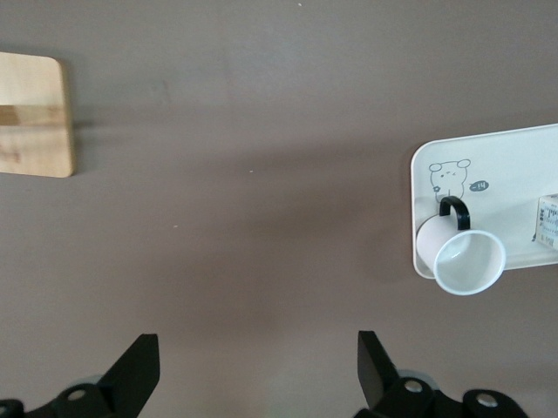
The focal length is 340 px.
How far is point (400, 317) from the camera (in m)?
0.567
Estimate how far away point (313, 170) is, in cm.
48.9
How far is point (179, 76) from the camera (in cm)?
45.0
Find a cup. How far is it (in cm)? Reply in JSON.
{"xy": [466, 257], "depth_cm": 52.8}
